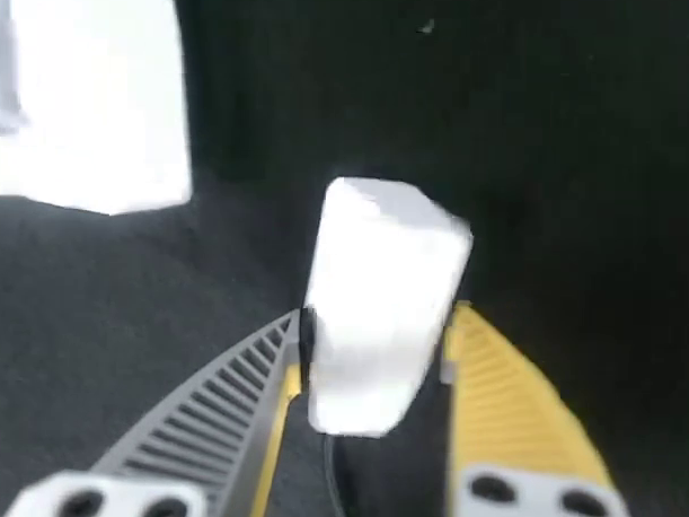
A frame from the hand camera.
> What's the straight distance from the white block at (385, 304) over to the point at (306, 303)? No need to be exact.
2 cm.
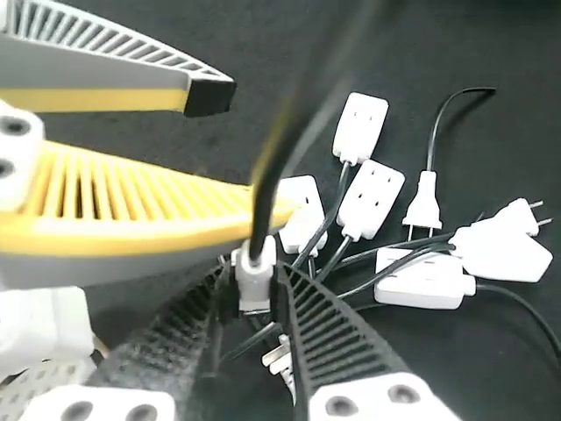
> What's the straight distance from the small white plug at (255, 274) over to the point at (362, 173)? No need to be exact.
16 cm.
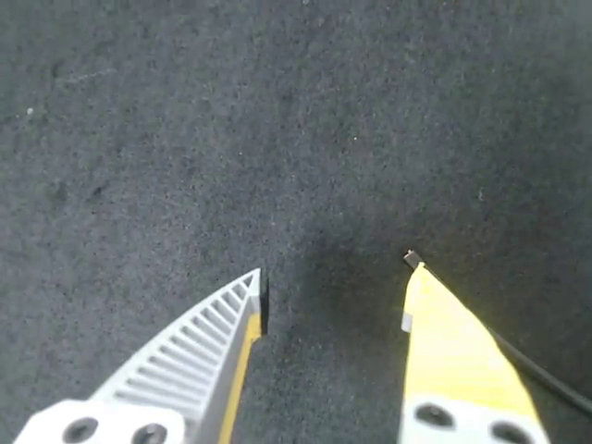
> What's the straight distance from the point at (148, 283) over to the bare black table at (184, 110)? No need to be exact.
6 cm.
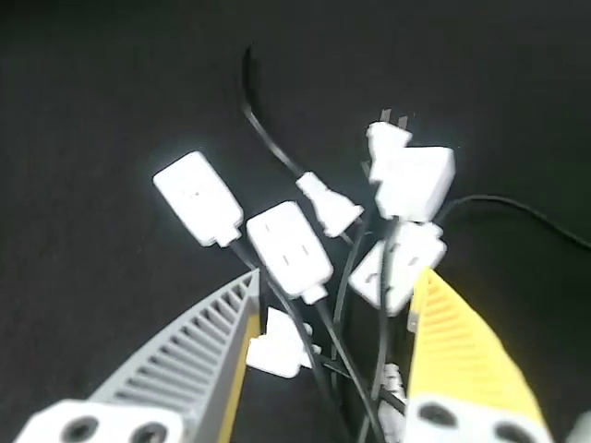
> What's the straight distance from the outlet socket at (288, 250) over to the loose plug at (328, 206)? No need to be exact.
4 cm.
